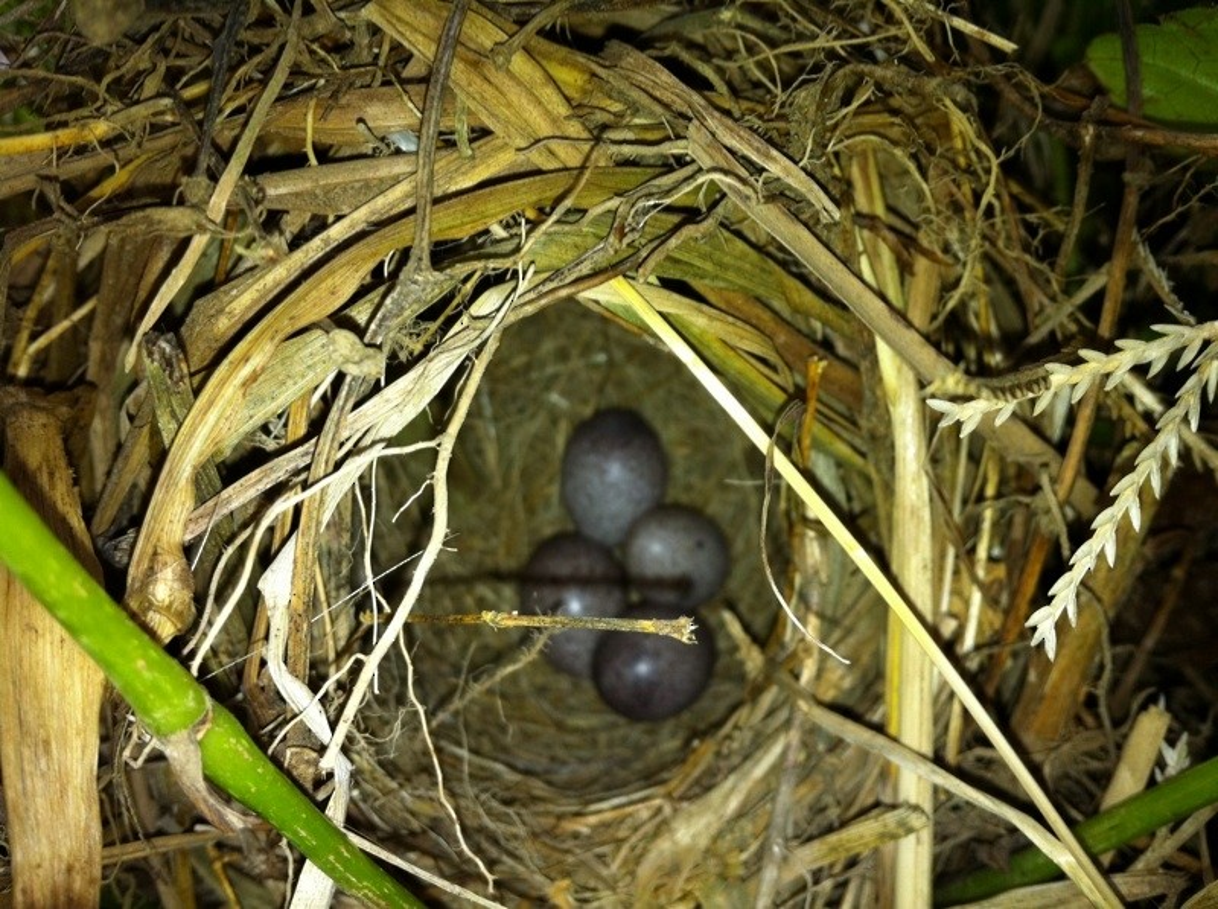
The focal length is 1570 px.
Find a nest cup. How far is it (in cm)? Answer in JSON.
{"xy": [500, 679], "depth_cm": 20.5}
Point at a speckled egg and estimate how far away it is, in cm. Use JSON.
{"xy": [573, 594], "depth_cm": 22.7}
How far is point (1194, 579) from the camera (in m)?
0.184
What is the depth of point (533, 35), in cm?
15.3
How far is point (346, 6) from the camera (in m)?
0.154
